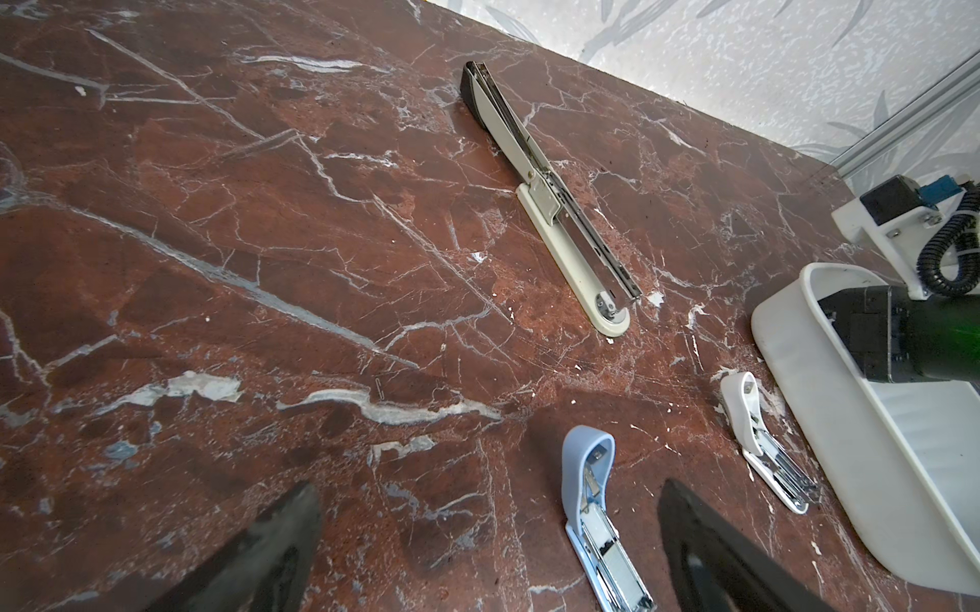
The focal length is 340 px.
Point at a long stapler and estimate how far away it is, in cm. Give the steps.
Position in the image: (549, 202)
Edges: (465, 65), (628, 325)
Apparent size = √((628 − 465)² + (325 − 65)²) = 307 px
True size ≈ 28.4 cm
Depth = focal length × true size ÷ apparent size = 340 × 28.4 ÷ 307 = 31.5 cm
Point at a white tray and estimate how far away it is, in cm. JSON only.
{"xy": [893, 438], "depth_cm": 24.9}
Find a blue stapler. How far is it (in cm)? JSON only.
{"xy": [590, 447], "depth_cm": 16.6}
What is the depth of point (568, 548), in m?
0.198
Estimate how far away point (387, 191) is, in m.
0.273
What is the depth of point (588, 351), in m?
0.268
